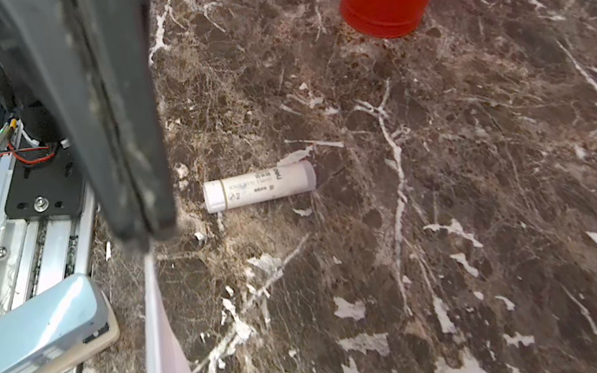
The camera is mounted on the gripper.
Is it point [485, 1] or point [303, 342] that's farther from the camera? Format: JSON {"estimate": "point [485, 1]"}
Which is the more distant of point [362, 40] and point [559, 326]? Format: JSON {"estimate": "point [362, 40]"}
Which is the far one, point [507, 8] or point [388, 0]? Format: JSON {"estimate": "point [507, 8]"}
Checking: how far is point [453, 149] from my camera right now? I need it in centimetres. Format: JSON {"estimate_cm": 47.3}
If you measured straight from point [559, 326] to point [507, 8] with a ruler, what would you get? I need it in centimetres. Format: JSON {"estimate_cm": 34.9}
